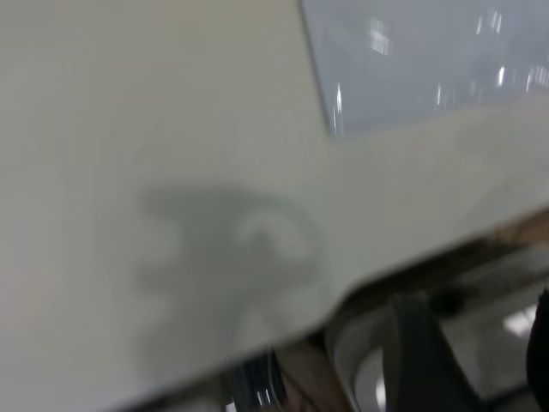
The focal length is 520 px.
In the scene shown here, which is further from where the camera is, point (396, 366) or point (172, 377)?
point (172, 377)

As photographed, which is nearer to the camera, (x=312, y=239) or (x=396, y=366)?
(x=396, y=366)

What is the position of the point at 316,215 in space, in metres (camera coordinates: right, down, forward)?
(0.036, 0.003, 0.513)

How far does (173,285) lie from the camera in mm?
504

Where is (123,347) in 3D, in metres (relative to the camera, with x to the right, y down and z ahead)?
(-0.149, 0.129, 0.503)

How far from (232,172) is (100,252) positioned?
145 millimetres

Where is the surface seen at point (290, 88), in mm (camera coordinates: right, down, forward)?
(10, -119, 505)

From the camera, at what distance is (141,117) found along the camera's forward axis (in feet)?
1.62

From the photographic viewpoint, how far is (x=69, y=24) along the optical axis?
48.7cm

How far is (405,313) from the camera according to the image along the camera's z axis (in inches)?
4.39

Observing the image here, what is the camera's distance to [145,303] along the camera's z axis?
1.650ft

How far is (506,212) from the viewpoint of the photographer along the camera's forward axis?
0.53 metres

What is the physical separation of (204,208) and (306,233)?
0.335 feet

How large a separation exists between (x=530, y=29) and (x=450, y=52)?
0.08m

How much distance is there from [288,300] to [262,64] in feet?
0.75

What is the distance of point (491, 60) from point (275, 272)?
0.29m

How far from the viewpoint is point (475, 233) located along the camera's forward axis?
0.53m

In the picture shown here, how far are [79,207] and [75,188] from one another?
18 millimetres

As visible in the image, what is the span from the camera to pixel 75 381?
1.645 ft

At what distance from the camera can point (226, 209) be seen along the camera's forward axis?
1.657 ft
